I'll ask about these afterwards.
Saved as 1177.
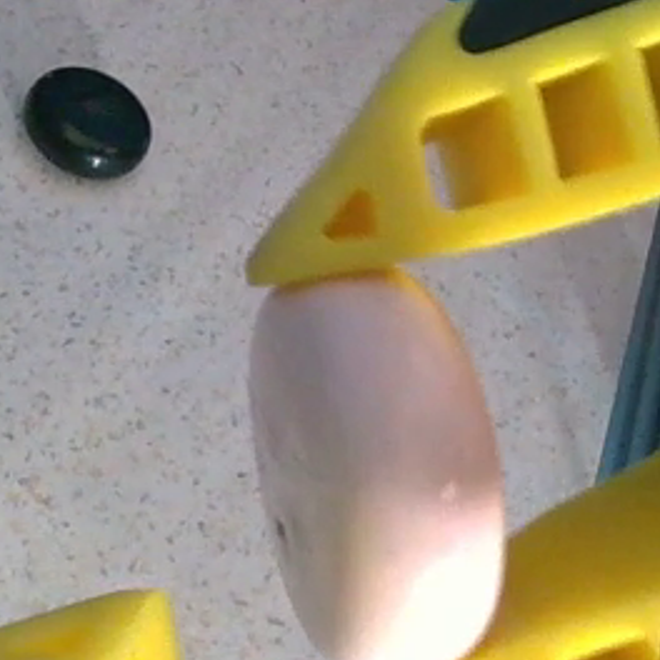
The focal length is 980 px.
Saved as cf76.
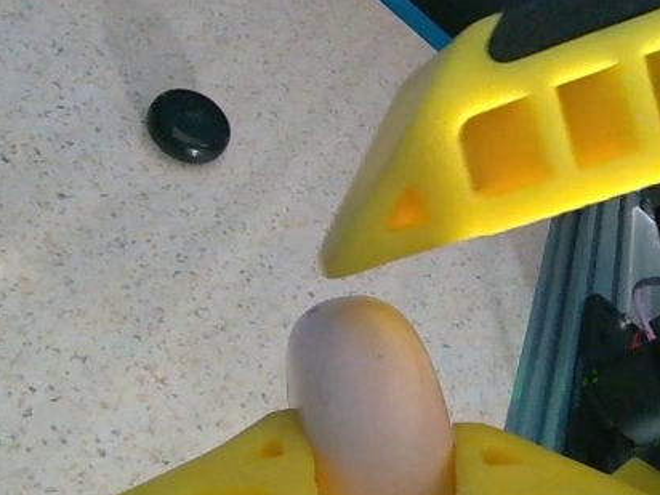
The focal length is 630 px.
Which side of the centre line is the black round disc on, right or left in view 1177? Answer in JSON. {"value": "left"}
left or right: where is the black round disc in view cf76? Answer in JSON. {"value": "left"}
